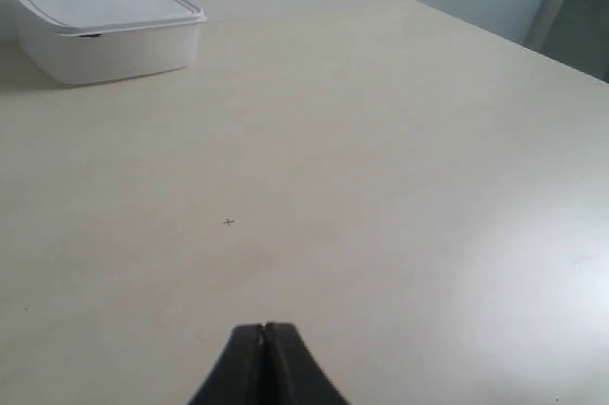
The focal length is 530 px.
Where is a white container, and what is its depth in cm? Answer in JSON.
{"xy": [108, 29], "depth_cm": 53.7}
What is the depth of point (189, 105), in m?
0.567
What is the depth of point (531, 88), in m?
0.760
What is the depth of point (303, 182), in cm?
48.3
